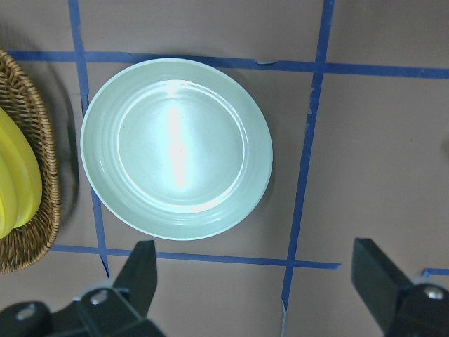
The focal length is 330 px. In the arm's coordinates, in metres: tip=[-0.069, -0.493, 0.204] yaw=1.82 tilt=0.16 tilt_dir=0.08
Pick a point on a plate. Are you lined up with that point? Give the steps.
Plate: pixel (177, 149)
Spot straight below the gripper: (249, 139)
Offset right in the picture ≈ -0.078 m
Offset up in the picture ≈ -0.013 m
Picture right, in the arm's axes = (cos(yaw), sin(yaw)) = (cos(1.82), sin(1.82)) = (-0.247, 0.969)
Picture up, in the arm's axes = (-sin(yaw), cos(yaw)) = (-0.969, -0.247)
Move = offset right × picture right + offset up × picture up = -0.078 × (-0.247, 0.969) + (-0.013) × (-0.969, -0.247) = (0.032, -0.072) m
Goal = tip + move = (-0.069, -0.493) + (0.032, -0.072) = (-0.037, -0.565) m
Length of the move = √(0.032² + (-0.072)²) = 0.079 m
Lined up (within 0.02 m)? 0.079 ≥ 0.02, so no
